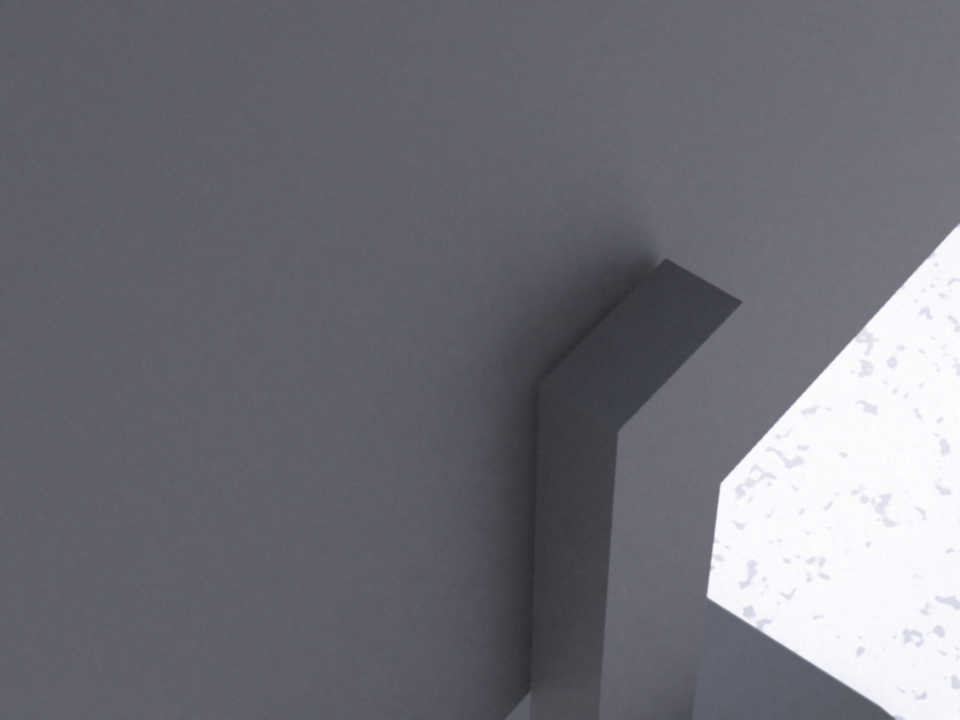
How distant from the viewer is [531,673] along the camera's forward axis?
73.8 centimetres

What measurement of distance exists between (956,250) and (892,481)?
0.13m

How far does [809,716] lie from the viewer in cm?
88.5

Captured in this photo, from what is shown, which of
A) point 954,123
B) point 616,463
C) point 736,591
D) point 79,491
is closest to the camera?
point 79,491

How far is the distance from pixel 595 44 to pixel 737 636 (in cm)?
38.7

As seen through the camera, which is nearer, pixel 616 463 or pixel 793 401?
pixel 616 463

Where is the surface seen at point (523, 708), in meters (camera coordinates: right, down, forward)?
(0.015, 0.124, 0.887)

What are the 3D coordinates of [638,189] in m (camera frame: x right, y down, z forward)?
(0.040, -0.043, 0.628)

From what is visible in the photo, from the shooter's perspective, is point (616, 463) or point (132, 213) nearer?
point (132, 213)

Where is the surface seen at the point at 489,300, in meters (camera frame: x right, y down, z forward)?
(0.002, -0.014, 0.589)

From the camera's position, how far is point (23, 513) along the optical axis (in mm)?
468

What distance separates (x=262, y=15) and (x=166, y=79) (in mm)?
25

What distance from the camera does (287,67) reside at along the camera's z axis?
0.47 m

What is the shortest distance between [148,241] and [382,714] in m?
0.24

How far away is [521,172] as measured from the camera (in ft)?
1.87

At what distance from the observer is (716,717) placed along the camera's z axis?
88.5cm

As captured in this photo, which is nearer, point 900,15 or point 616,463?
point 616,463

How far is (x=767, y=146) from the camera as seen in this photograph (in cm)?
68.6

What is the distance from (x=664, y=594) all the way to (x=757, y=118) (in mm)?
144

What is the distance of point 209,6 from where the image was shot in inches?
17.13

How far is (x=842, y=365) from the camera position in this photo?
1002mm

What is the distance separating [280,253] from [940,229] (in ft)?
1.35

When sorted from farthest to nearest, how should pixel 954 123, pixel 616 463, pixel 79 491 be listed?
1. pixel 954 123
2. pixel 616 463
3. pixel 79 491
